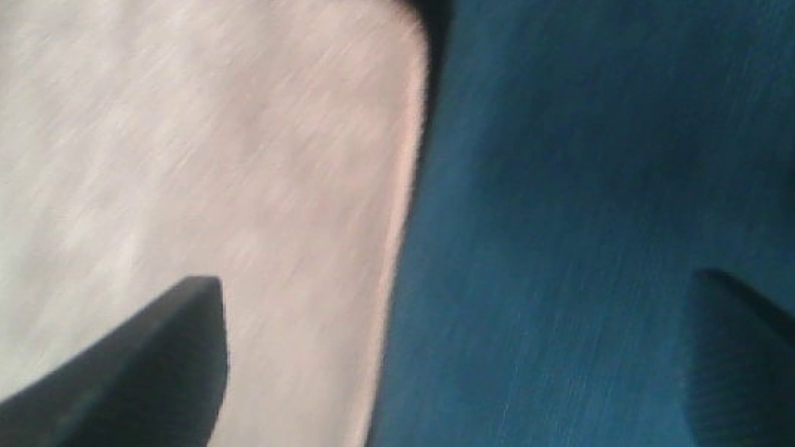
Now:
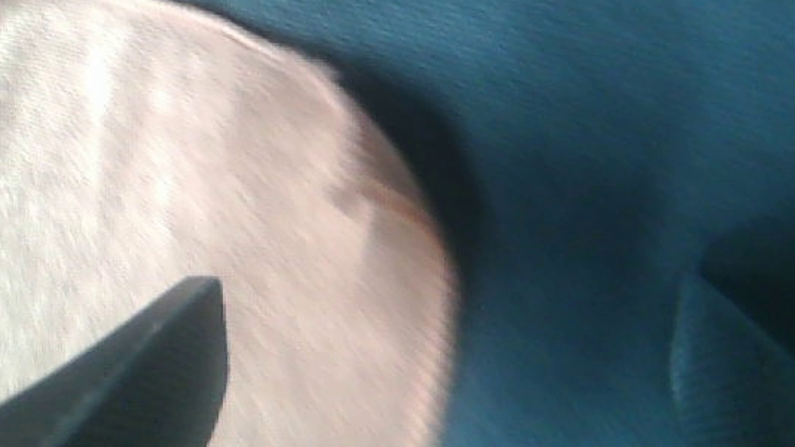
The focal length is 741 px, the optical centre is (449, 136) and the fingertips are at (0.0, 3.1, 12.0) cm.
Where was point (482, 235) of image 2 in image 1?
[448, 24]
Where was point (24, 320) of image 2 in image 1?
[45, 156]
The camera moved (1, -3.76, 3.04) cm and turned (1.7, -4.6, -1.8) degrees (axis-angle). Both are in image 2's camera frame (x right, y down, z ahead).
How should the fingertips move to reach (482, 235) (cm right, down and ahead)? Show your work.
Match in image 1: (448, 24)
Lens distortion: small
Corrected for the turn = (448, 24) rotated by (-1.7, 4.6, 1.8) degrees = (511, 47)
Disparity in y = 47 - 235 = -188 px
Pixels from centre = 47 - 136 = -89 px
Depth = (focal length * move down - pixels from centre * move ahead) / disparity = (741 * (-3.76) - (-89) * 3.04) / (-188) = (-2786.16 - (-270.56)) / (-188) = -2515.6 / (-188) = 13.4 cm
Right of the camera = (x - centre x) * depth / focal length = (482 - 449) * 13.4 / 741 = 0.6 cm
Down from the camera = (y - centre y) * depth / focal length = (235 - 136) * 13.4 / 741 = 1.8 cm
Offset = (right, down, depth) - fingertips = (0.6, 1.8, 13.4) - (0.0, 3.1, 12.0) = (0.6, -1.3, 1.4) cm
Between the fingers? no
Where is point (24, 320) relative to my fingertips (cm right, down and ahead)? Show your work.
Match in image 1: (45, 156)
Lens distortion: small
Corrected for the turn = (45, 156) rotated by (-1.7, 4.6, 1.8) degrees = (118, 166)
Disparity in y = 166 - 320 = -154 px
Pixels from centre = 166 - 136 = 30 px
Depth = (focal length * move down - pixels from centre * move ahead) / disparity = (741 * (-3.76) - 30 * 3.04) / (-154) = (-2786.16 - 91.2) / (-154) = -2877.36 / (-154) = 18.7 cm
Right of the camera = (x - centre x) * depth / focal length = (24 - 449) * 18.7 / 741 = -10.7 cm
Down from the camera = (y - centre y) * depth / focal length = (320 - 136) * 18.7 / 741 = 4.6 cm
Offset = (right, down, depth) - fingertips = (-10.7, 4.6, 18.7) - (0.0, 3.1, 12.0) = (-10.7, 1.5, 6.7) cm
Between the fingers? no
